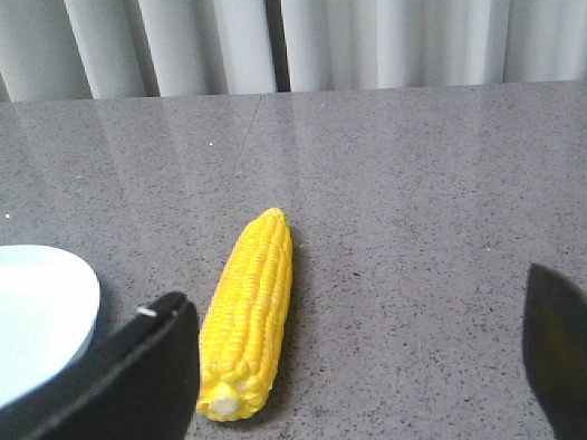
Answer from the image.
(1) From the camera's view, which side of the gripper, right or left, is the same side the corn is on?
Solution: Left
(2) Would the plate at [48, 285] be cut away before the middle if you cropped the photo bit by bit from its right side?
Solution: No
